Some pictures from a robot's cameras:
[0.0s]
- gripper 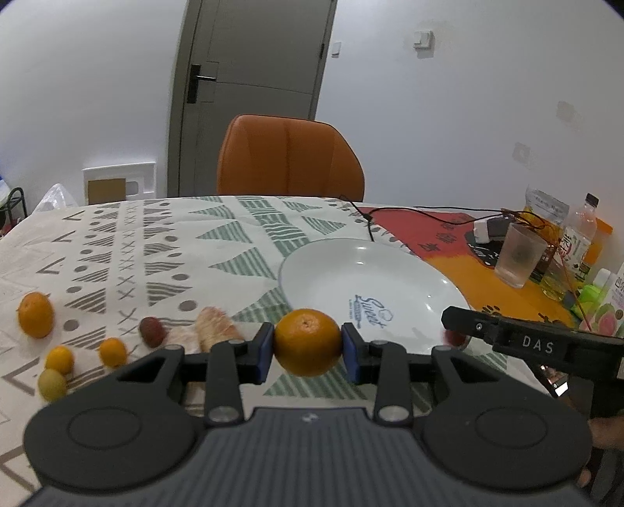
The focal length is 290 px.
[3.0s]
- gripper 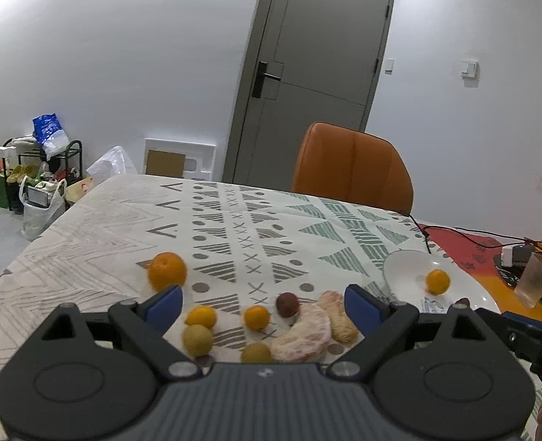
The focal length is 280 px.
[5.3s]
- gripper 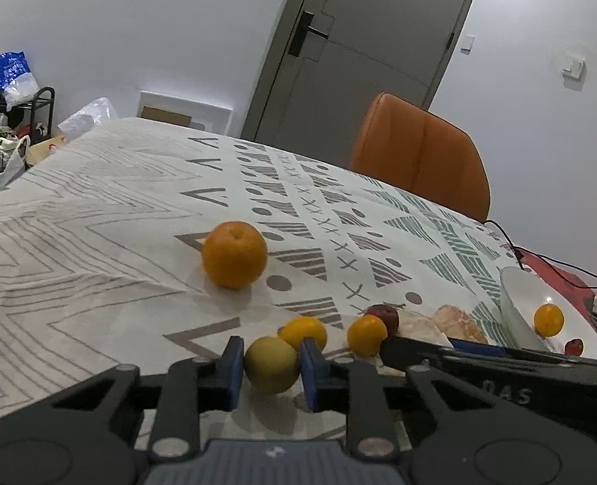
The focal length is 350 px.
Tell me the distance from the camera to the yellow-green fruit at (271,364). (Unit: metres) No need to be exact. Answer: 0.13
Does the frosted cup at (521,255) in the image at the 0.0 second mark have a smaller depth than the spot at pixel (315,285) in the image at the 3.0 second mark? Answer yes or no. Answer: No.
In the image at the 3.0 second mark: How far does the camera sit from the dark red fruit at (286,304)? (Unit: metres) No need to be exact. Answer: 0.27
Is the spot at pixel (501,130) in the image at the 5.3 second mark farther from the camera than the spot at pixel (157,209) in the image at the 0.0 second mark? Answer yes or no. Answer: Yes.
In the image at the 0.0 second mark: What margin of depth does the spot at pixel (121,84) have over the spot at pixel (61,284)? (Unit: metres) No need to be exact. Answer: 0.88
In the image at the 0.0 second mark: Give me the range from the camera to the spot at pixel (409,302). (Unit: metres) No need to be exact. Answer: 0.33
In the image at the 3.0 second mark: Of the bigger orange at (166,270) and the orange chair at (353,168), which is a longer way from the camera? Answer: orange chair
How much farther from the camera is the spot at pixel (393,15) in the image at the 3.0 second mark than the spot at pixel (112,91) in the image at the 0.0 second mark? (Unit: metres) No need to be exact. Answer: 0.29
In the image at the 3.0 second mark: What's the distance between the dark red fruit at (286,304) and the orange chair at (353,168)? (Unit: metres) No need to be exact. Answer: 0.74
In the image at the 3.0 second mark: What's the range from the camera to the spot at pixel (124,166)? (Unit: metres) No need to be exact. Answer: 1.44
